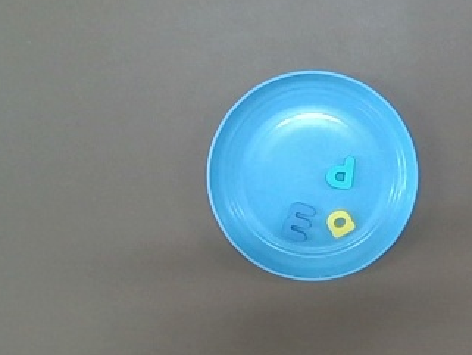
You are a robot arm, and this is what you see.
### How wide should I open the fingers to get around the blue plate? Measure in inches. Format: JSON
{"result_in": 7.8}

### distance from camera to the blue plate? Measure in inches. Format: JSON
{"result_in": 21.6}

